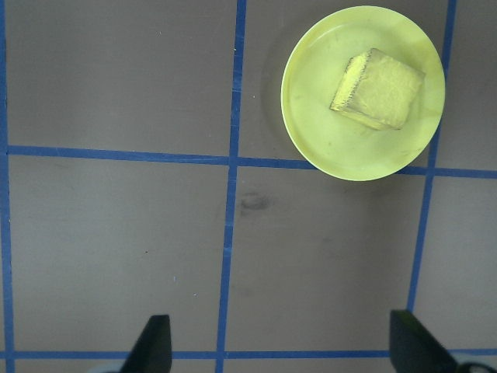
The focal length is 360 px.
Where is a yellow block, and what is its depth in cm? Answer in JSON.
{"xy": [379, 88], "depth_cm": 34.3}
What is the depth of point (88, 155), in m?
0.387
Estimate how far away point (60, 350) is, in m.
0.418
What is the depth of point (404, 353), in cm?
13.1
